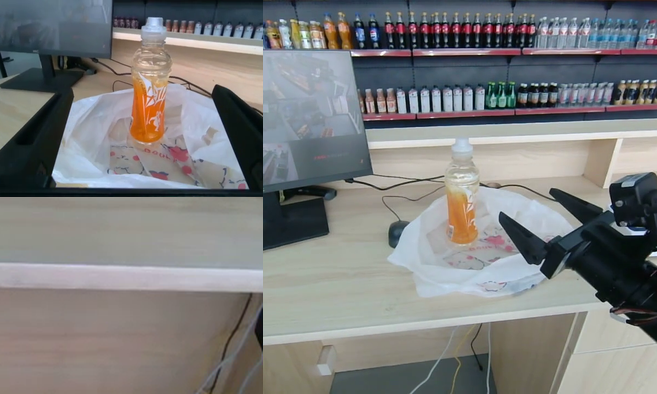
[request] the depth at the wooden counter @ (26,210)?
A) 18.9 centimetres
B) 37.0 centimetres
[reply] B
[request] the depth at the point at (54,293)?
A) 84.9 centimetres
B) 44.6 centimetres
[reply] A
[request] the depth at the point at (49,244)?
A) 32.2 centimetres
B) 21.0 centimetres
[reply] A
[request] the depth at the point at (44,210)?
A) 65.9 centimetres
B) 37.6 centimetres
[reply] B
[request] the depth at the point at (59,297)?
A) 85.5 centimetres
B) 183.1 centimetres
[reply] A
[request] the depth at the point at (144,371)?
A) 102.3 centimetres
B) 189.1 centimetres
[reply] A
